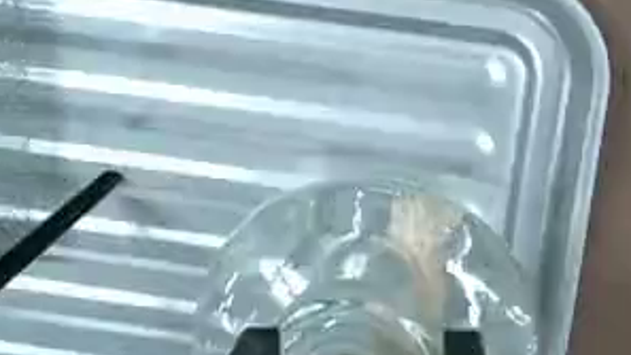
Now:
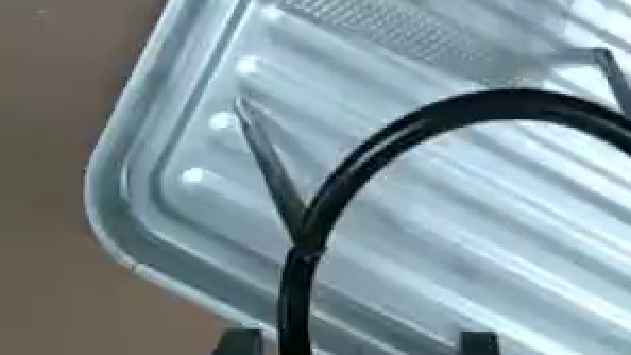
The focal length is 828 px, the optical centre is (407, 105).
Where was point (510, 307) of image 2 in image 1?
out of view
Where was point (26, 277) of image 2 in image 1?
out of view
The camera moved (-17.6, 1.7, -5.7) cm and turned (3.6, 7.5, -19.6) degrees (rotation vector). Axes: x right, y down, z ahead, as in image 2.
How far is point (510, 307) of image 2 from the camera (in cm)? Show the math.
Match in image 1: out of view, so can't triangulate
Depth ≈ 27.4 cm
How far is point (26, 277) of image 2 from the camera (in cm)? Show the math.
Match in image 1: out of view, so can't triangulate
Depth ≈ 26.4 cm
